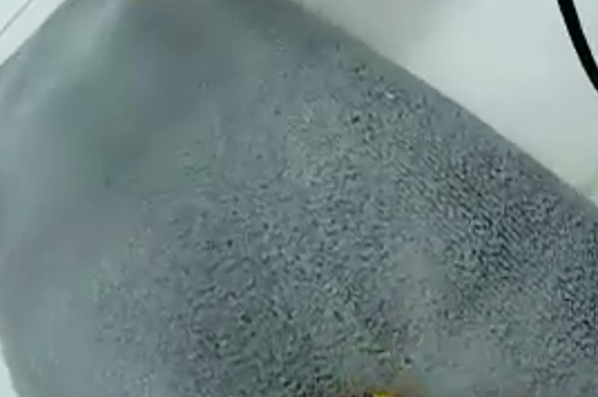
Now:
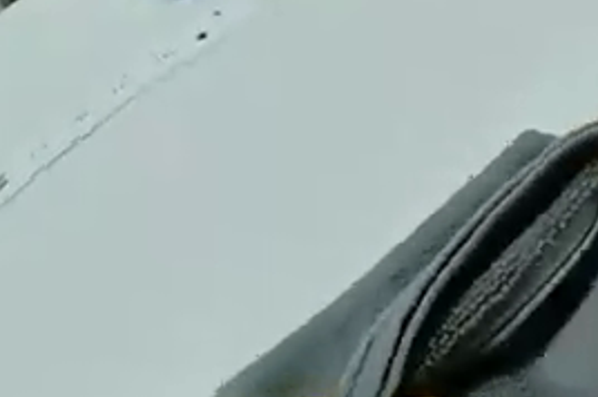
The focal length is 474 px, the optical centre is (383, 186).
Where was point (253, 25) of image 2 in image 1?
out of view
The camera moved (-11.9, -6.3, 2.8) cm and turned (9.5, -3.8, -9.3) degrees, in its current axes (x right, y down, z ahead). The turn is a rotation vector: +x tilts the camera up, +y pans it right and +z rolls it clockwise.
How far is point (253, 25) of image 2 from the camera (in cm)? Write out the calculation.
Same point in image 1: out of view, so can't triangulate
Depth ≈ 33.8 cm
